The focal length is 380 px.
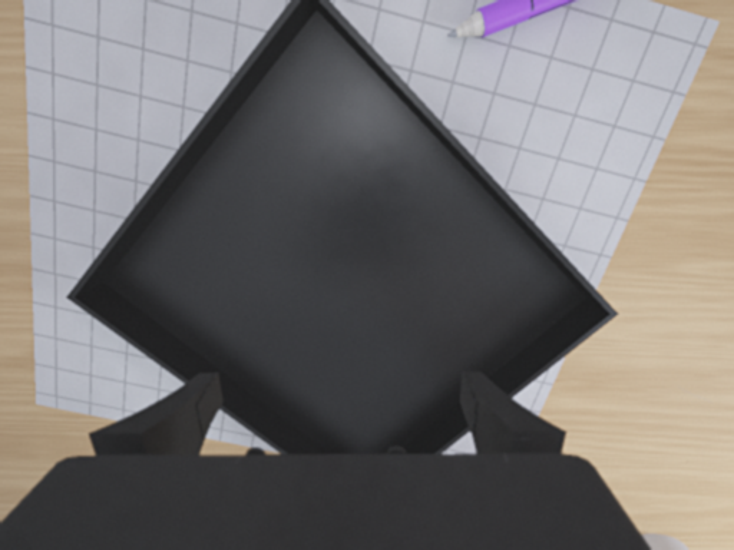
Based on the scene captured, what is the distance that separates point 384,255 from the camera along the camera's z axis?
247mm

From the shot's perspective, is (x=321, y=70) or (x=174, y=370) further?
(x=174, y=370)

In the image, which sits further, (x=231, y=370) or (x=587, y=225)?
(x=231, y=370)

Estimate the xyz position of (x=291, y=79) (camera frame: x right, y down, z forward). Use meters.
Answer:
(-0.043, -0.111, 0.216)

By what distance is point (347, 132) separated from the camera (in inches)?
8.82

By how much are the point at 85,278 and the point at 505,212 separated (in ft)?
0.84

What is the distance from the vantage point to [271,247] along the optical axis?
0.25m

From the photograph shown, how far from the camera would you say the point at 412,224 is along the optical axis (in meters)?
0.24

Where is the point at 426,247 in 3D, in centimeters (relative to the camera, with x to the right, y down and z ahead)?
(3.8, -1.8, 24.5)

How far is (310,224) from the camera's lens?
241mm

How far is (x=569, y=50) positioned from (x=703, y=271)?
169 mm

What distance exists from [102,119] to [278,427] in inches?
8.98

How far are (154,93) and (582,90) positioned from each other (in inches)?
9.73

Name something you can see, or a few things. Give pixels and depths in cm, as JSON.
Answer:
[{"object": "tray", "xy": [336, 257], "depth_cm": 24.7}]

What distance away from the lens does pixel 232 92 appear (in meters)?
0.20

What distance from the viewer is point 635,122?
0.734ft

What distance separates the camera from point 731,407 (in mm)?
285
